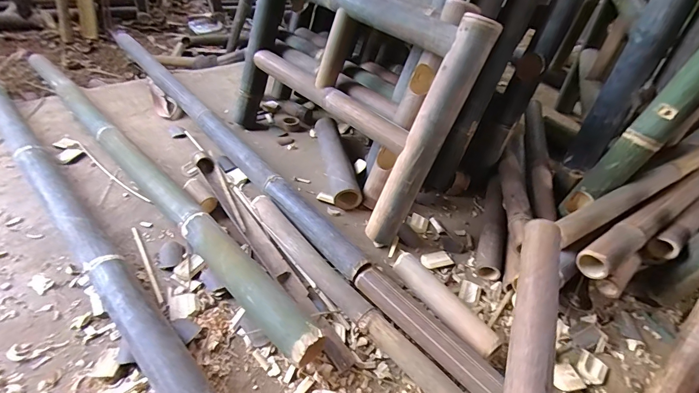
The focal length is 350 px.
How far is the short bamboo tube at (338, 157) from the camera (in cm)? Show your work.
Endpoints: (332, 119), (336, 207)
Physical size ~ 25.3 cm
Size in the image = sqrt((336 - 332)**2 + (207 - 119)**2) = 88 px
Depth = focal length * physical size / size in the image = 350 * 25.3 / 88 = 100.6 cm
